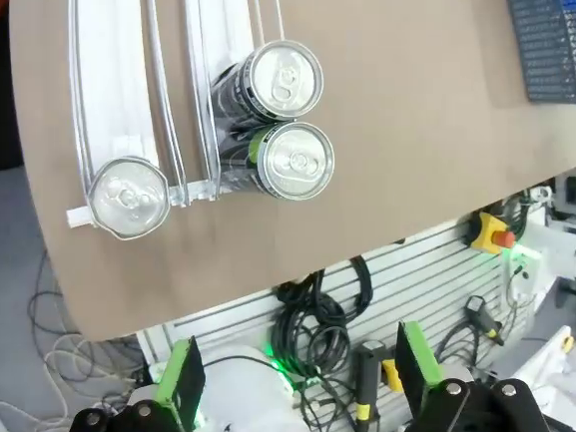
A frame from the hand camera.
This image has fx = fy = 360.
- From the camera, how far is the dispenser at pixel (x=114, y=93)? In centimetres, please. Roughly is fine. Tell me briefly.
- 31cm.
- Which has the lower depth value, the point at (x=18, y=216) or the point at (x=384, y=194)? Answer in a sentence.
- That's the point at (x=384, y=194).
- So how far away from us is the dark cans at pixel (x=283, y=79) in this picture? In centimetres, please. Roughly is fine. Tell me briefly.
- Estimated at 24cm.
